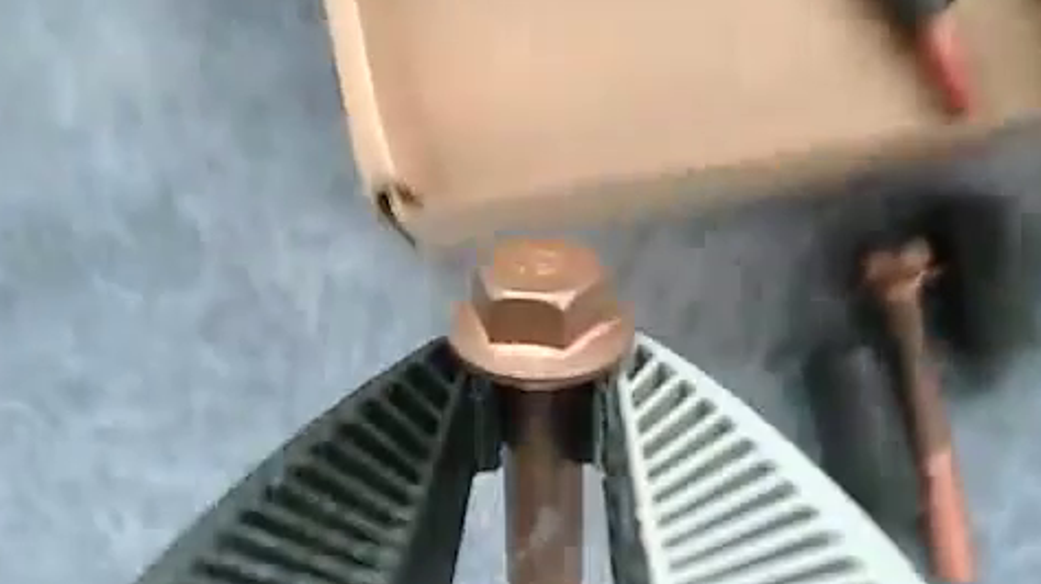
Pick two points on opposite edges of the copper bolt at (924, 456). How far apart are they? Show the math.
Real span ≈ 6.8 cm
Endpoints: (896, 251), (942, 577)
Span in the image = √((942 − 896)² + (577 − 251)²) = 329 px
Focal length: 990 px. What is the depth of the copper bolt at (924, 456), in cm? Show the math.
Distance from the camera = focal length × real span ÷ span in the image = 990 × 6.8 ÷ 329 = 20.5 cm
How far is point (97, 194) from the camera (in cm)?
22.5
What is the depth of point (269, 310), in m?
0.221
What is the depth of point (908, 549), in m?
0.210
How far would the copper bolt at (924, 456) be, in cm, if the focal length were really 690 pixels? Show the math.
Distance from the camera = focal length × real span ÷ span in the image = 690 × 6.8 ÷ 329 = 14.3 cm
